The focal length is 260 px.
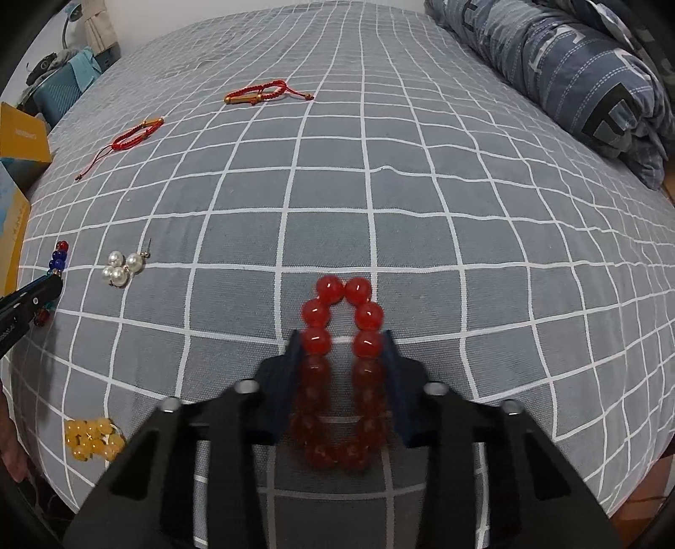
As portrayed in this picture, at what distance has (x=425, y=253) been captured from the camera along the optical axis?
5.40 inches

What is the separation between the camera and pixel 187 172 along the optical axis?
16.1 cm

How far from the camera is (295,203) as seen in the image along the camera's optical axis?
0.149 meters

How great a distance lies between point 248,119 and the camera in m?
0.197

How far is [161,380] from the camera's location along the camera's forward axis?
9.8 cm

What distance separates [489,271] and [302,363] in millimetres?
112

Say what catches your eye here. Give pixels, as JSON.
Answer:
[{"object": "red bead bracelet", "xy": [342, 370]}]

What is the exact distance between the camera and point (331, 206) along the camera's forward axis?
149mm

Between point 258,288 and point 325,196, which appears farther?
point 325,196

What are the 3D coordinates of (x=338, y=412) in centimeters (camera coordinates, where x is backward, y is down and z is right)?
(-10.0, 5.8, -0.3)

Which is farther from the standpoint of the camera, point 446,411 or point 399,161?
point 399,161

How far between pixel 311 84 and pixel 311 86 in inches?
0.44

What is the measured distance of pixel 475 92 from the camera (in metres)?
0.278

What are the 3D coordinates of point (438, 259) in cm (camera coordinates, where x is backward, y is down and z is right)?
(-13.6, -0.8, 5.1)

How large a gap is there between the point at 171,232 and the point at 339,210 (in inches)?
4.24

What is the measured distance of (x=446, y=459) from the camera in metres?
0.047

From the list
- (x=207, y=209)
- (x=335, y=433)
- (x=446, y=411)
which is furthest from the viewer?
(x=207, y=209)

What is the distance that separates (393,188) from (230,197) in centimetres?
10.4
